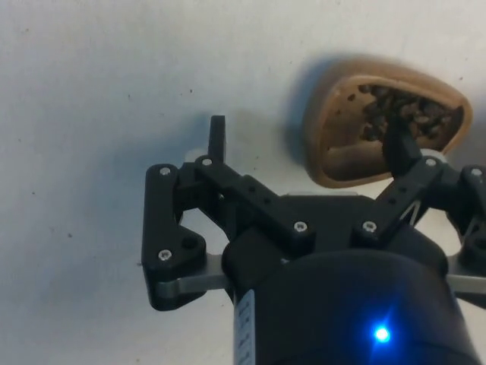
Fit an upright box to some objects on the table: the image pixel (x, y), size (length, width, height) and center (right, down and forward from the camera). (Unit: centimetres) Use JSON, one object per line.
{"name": "brown bowl", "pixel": [338, 156], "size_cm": [9.1, 6.6, 2.6], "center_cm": [7.9, -3.6, 26.1]}

